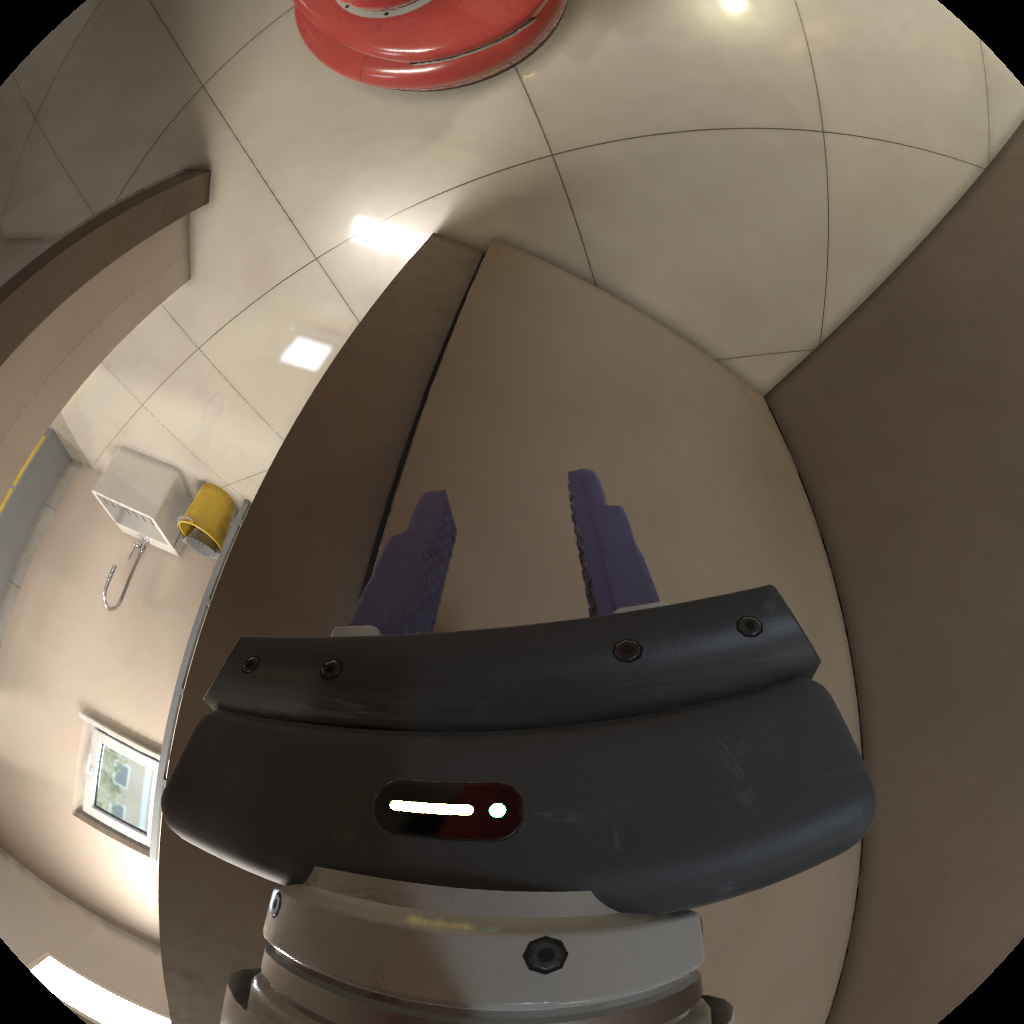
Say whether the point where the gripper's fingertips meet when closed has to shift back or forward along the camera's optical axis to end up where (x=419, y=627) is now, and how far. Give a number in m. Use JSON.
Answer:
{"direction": "back", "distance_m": 0.050}

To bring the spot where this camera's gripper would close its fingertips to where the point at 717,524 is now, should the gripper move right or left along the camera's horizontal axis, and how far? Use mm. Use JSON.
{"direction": "right", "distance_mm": 311}

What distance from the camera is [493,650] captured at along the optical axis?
0.062 metres

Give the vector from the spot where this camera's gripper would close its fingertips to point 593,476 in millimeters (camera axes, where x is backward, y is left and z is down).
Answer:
(16, -29, -9)

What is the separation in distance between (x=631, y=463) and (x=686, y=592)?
0.613ft

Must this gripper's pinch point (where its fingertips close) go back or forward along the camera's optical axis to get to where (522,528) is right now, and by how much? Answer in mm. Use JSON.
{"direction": "forward", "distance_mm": 241}

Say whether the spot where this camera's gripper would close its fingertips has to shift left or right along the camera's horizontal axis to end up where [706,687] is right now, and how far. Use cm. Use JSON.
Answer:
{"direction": "right", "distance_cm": 2.8}

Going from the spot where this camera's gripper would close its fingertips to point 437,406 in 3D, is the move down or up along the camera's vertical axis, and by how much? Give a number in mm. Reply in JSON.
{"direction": "up", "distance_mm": 113}

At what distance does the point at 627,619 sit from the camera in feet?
0.205

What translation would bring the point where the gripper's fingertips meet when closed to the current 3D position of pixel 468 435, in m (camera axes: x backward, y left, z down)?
(-0.272, 0.046, -0.079)

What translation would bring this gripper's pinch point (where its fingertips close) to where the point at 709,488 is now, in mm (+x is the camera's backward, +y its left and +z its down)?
(-437, -317, -34)

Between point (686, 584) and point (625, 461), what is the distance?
18.1 cm

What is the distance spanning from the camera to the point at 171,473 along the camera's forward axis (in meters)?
1.567

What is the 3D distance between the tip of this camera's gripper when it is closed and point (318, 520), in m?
0.269

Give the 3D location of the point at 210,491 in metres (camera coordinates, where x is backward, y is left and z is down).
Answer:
(-1.675, 1.566, -0.106)

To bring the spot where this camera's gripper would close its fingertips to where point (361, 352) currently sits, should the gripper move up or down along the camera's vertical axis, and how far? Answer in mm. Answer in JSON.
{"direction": "up", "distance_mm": 208}

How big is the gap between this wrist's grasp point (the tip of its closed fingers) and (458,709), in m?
0.105

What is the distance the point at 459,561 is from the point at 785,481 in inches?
32.04

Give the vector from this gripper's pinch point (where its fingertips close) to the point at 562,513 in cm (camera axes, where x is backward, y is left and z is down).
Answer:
(-27.3, -5.5, 0.5)

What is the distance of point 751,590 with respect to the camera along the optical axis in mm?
61
